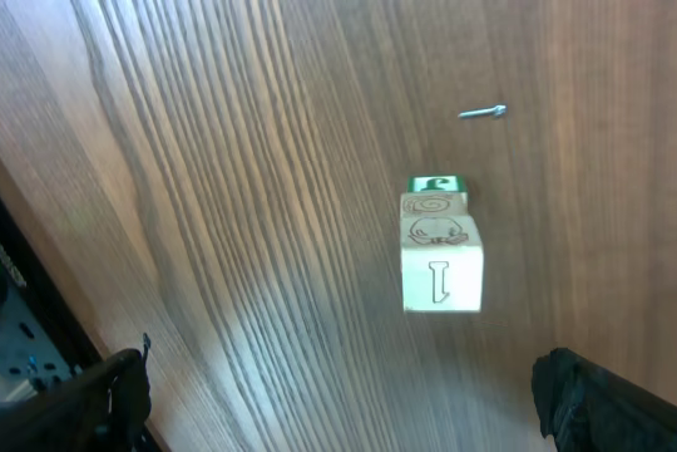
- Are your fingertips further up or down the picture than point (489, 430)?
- up
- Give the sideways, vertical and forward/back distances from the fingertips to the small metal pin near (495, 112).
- right: 3.1 inches; up: 1.3 inches; forward: 5.8 inches
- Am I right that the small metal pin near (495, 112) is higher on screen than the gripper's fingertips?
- yes
